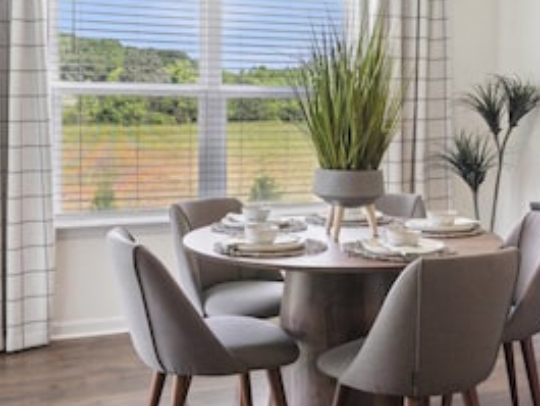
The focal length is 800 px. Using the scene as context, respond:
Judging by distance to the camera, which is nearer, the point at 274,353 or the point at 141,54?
the point at 274,353

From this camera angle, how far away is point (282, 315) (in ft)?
9.75

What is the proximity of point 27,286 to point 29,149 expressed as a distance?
2.36 feet

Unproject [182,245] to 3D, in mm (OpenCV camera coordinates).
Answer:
(-322, 158, 3069)

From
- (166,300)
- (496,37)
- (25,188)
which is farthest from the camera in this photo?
(496,37)

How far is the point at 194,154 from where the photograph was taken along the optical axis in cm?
482

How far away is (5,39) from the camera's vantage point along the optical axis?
4.29 metres

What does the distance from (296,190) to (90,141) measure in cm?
127

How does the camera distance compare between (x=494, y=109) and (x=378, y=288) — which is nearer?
(x=378, y=288)

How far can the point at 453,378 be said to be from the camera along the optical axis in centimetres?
236

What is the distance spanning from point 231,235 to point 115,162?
184 cm

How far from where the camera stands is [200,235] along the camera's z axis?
3085 mm

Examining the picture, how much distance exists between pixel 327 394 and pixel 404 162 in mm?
2494

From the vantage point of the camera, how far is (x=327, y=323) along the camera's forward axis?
2809 millimetres

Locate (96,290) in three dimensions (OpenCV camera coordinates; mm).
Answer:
(-963, 488, 4675)

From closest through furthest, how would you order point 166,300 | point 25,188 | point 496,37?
point 166,300
point 25,188
point 496,37

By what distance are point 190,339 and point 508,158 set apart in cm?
334

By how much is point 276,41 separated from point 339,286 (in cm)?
247

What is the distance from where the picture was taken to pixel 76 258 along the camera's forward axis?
463 cm

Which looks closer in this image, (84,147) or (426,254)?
(426,254)

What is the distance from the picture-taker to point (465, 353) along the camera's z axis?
7.72ft

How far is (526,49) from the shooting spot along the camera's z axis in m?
5.03

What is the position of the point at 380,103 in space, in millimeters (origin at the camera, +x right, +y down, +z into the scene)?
(382, -345, 2721)
